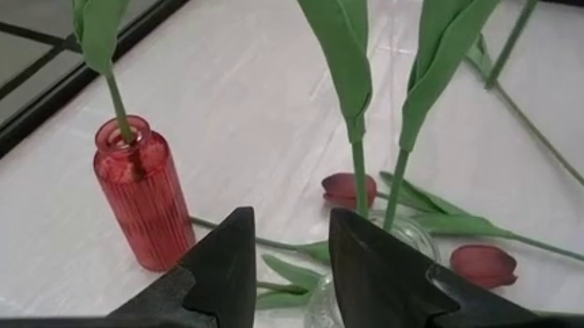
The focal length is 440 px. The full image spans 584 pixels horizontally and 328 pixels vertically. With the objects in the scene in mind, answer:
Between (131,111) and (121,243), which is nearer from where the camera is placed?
(121,243)

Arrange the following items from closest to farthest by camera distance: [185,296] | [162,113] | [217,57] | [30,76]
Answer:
[185,296] < [162,113] < [217,57] < [30,76]

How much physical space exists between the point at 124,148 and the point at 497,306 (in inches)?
9.74

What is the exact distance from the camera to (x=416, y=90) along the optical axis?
0.514ft

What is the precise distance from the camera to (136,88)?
20.02 inches

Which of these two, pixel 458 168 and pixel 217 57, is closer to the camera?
pixel 458 168

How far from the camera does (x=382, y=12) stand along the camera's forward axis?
2.023ft

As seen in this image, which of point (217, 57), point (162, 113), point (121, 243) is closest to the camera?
point (121, 243)

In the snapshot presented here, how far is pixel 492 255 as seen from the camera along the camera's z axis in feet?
1.102

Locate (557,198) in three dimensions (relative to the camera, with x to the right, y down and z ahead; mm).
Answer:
(231, 30, 405)

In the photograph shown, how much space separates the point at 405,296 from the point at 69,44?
2348 mm

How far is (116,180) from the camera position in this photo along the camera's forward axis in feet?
0.898

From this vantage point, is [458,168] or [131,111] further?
[131,111]

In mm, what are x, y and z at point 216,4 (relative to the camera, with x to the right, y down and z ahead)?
(-113, -237, 638)

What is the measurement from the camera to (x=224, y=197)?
40.5cm

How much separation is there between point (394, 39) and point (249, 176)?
11.26 inches

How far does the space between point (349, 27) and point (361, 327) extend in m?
0.105

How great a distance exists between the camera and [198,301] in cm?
6.2

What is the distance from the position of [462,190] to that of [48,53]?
213.0 centimetres

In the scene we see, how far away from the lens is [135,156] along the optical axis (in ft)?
0.890

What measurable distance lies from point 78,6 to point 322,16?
0.108 metres

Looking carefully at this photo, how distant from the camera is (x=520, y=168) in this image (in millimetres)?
429

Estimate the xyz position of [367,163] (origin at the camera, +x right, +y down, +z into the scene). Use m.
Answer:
(0.071, -0.001, 0.433)
